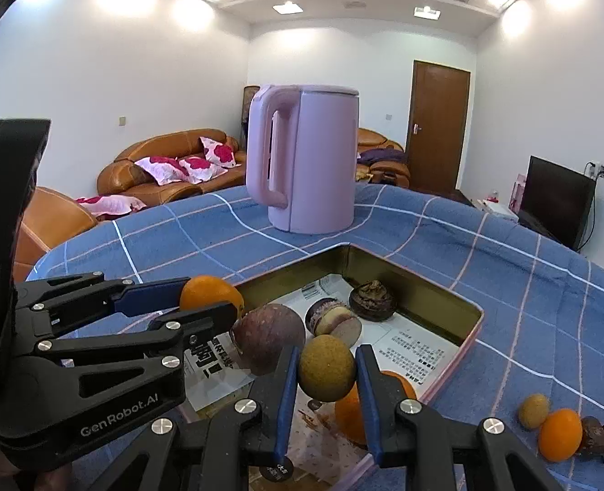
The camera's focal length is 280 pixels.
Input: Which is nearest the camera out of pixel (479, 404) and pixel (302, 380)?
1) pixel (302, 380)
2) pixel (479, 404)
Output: 1
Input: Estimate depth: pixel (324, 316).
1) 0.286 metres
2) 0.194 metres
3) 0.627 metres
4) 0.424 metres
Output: 2
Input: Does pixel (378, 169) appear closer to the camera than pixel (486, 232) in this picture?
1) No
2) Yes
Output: 1
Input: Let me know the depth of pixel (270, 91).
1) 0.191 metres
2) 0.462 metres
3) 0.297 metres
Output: 3
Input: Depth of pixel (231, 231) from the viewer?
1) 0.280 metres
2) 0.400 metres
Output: 2
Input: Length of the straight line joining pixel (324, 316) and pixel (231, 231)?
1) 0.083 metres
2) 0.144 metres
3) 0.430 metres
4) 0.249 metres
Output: 4
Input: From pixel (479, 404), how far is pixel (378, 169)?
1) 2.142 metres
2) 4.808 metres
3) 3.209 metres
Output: 3
